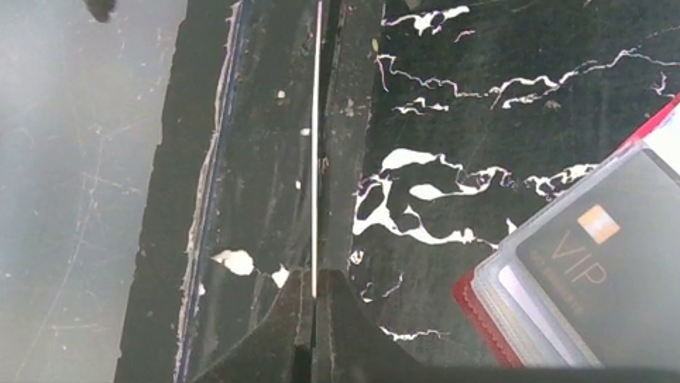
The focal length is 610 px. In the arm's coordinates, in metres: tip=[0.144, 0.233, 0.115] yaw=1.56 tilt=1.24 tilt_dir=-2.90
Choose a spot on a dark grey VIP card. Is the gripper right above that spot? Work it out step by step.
Dark grey VIP card: at (670, 297)
Where the gripper would land: (472, 316)
Gap right in the image ~ 0.066 m
Gap up in the image ~ 0.001 m
Image right, in the arm's axes = (cos(yaw), sin(yaw)) = (cos(1.56), sin(1.56)) = (0.011, 1.000)
Image up, in the arm's axes = (-sin(yaw), cos(yaw)) = (-1.000, 0.011)
Move = gap right * image right + gap up * image up = 0.066 * (0.011, 1.000) + 0.001 * (-1.000, 0.011) = (0.000, 0.066) m
Goal = tip + move = (0.144, 0.233) + (0.000, 0.066) = (0.144, 0.299) m
Length of the move = sqrt(0.000**2 + 0.066**2) = 0.066 m
Lined up (within 0.02 m)? 0.066 >= 0.02, so no
